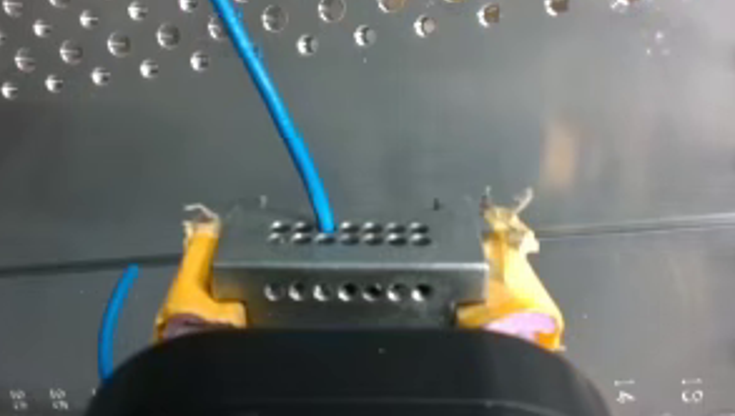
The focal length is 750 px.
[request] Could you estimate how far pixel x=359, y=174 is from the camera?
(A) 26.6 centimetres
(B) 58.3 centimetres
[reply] A
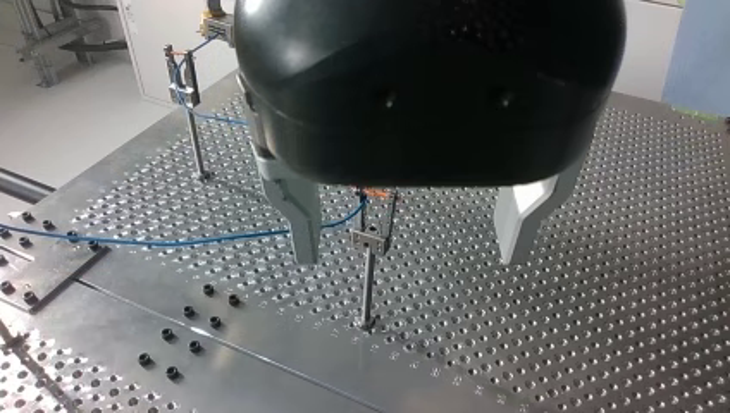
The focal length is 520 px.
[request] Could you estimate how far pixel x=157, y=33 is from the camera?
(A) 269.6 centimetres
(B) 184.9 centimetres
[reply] B
